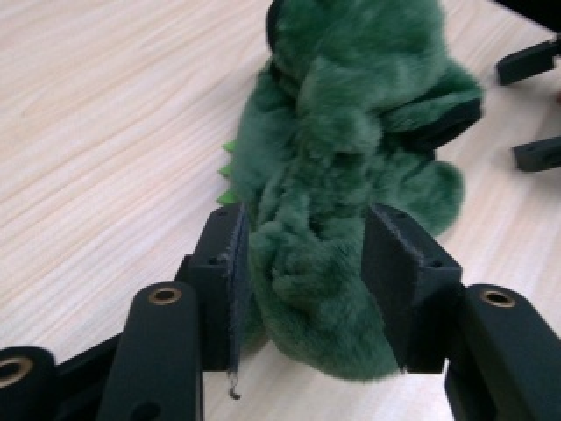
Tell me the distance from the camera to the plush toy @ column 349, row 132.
It's about 18.7 centimeters away.
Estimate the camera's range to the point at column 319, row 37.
Roughly 19.8 centimeters from the viewpoint.
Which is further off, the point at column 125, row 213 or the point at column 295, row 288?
I'd go with the point at column 125, row 213.
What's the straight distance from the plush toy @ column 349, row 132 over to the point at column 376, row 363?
Looks like 10.6 centimeters.
